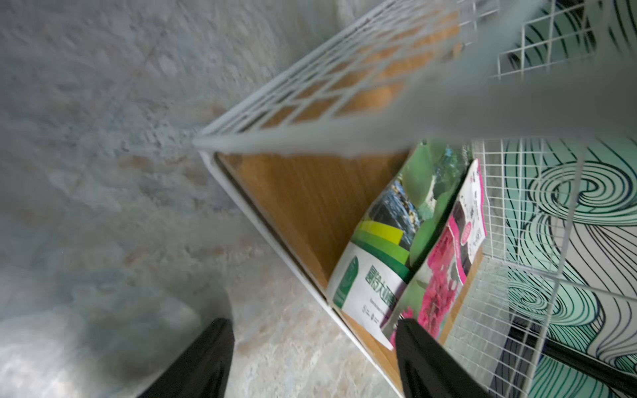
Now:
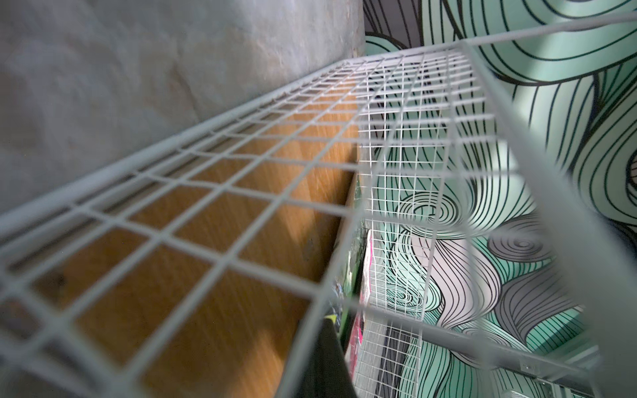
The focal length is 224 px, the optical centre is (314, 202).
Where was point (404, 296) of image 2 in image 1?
[535, 298]
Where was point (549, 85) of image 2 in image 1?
out of view
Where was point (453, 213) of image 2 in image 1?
[623, 189]
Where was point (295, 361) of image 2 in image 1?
moved
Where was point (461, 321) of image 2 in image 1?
[634, 350]
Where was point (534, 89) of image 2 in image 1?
out of view
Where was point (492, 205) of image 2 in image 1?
out of view
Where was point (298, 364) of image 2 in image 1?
moved
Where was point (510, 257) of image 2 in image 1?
out of view
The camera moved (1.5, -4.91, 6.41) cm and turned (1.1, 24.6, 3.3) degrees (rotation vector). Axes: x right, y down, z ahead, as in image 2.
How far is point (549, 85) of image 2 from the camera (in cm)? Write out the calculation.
Same point in image 1: out of view, so can't triangulate
Estimated depth: about 22.4 cm
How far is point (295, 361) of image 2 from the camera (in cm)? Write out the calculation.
Same point in image 1: it moved, so can't triangulate
Estimated depth: about 6.9 cm
